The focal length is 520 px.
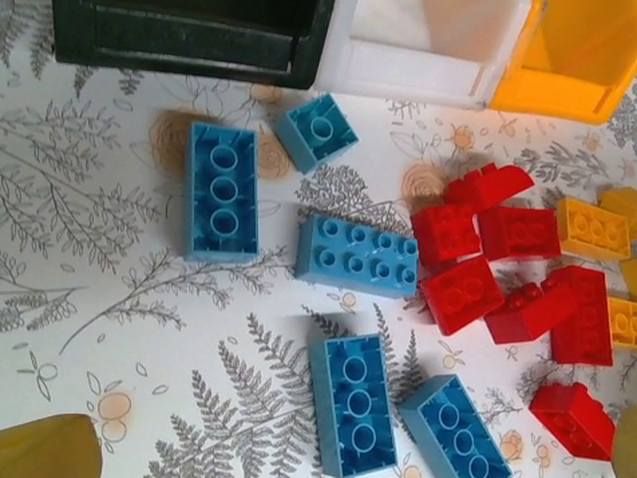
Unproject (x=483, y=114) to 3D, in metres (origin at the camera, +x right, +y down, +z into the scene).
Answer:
(0.118, -0.089, 0.367)

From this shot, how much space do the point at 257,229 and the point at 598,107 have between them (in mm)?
275

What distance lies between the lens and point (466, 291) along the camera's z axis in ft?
0.967

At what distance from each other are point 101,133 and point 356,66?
0.133 metres

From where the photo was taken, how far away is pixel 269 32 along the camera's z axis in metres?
0.252

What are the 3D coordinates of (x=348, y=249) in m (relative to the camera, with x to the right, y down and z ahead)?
(0.016, 0.006, 0.271)

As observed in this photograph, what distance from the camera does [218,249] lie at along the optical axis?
0.247m

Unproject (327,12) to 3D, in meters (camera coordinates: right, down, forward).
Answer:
(0.004, -0.110, 0.254)

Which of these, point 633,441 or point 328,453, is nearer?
point 633,441

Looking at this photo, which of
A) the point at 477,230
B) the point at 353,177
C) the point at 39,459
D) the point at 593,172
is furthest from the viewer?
the point at 593,172

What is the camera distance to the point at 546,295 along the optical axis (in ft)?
1.002

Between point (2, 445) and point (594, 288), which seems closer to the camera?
point (2, 445)

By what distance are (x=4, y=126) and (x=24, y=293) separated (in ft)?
0.248

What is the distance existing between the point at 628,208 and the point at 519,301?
0.480 feet

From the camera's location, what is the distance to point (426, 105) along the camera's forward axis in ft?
1.134

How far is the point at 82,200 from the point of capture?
0.242 m

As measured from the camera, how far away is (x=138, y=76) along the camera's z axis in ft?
0.880

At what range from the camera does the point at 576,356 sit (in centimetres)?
32.1

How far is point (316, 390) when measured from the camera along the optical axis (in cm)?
25.6

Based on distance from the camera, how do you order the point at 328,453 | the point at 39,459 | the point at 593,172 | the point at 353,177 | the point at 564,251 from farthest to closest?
1. the point at 593,172
2. the point at 564,251
3. the point at 353,177
4. the point at 328,453
5. the point at 39,459

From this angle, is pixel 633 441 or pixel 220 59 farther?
pixel 220 59

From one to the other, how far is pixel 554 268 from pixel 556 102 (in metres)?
0.115

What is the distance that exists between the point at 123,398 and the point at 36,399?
33 millimetres
